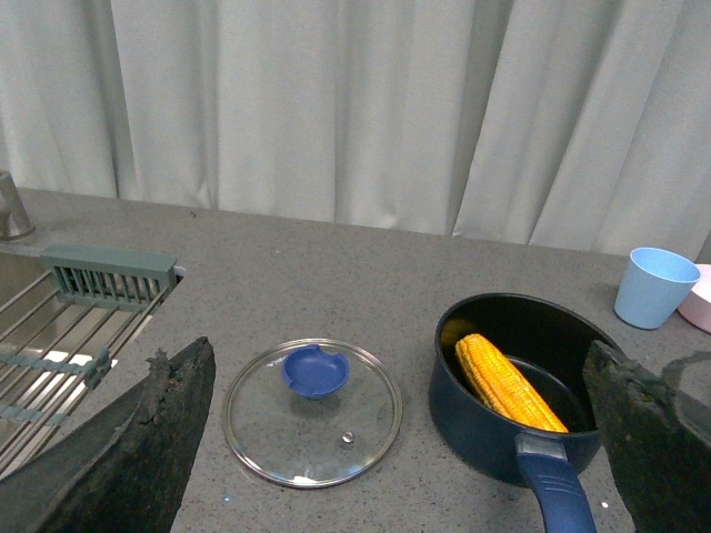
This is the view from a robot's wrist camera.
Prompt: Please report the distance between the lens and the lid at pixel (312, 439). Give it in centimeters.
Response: 39.2 cm

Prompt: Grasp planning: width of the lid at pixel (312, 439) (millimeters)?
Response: 168 mm

